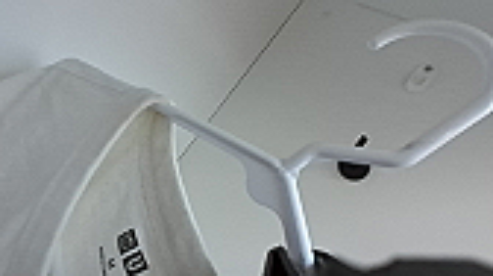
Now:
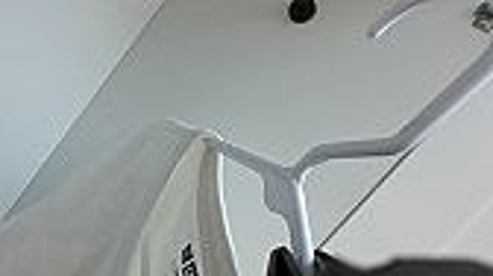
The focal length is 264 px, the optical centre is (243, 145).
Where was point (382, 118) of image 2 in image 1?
[380, 241]
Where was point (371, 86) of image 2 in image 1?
[364, 204]
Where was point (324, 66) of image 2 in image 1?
[315, 179]
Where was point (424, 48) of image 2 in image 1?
[415, 166]
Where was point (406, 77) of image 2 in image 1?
[400, 197]
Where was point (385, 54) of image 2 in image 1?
[377, 170]
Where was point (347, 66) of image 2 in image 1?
[339, 180]
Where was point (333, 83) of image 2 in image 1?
[325, 198]
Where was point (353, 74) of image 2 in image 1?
[345, 190]
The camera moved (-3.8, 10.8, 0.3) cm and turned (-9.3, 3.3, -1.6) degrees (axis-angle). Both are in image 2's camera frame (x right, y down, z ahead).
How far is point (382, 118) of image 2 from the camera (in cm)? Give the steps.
Same point in image 1: (380, 241)
Lens distortion: small
Without the rotation = (380, 241) rotated by (9.3, -3.3, 1.6) degrees = (354, 196)
Parallax in y = 196 - 118 = 78 px
Pixels from centre = 196 - 145 = 51 px
Depth = (focal length * move down - pixels from centre * move ahead) / parallax = (264 * 10.8 - 51 * 0.3) / 78 = (2851.2 - 15.3) / 78 = 2835.9 / 78 = 36.4 cm
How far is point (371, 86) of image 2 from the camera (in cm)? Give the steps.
Same point in image 1: (364, 204)
Lens distortion: small
Without the rotation = (364, 204) rotated by (9.3, -3.3, 1.6) degrees = (342, 162)
Parallax in y = 162 - 86 = 76 px
Pixels from centre = 162 - 145 = 17 px
Depth = (focal length * move down - pixels from centre * move ahead) / parallax = (264 * 10.8 - 17 * 0.3) / 76 = (2851.2 - 5.1) / 76 = 2846.1 / 76 = 37.4 cm
